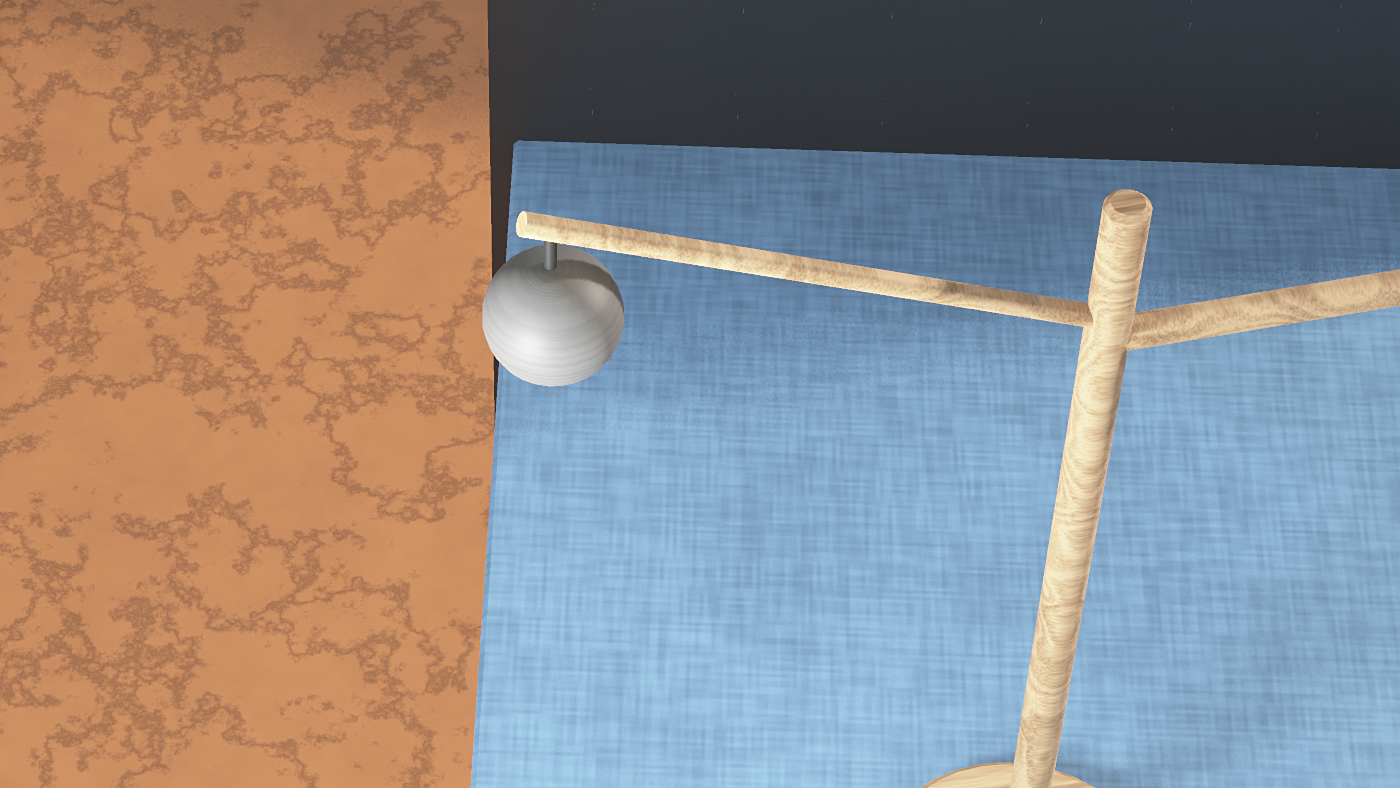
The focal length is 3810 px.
camera to the ball located at <553, 316> distance pls
I need it in centimetres. Tell me briefly.
It's 105cm away.
Does the spot at <1111, 308> appear deeper in the image than the spot at <1096, 567>?
No.
Out of the spot at <578, 328> and the spot at <1017, 599>, which one is the farther away? Tell me briefly.
The spot at <1017, 599> is deeper.
What is the distance between the camera and the spot at <158, 482>? I need it in centimetres. Tell me briefly.
Its depth is about 257cm.
For the spot at <565, 359> and the spot at <935, 785>, whose distance to the camera is larger? Tell me briefly.
The spot at <935, 785> is deeper.
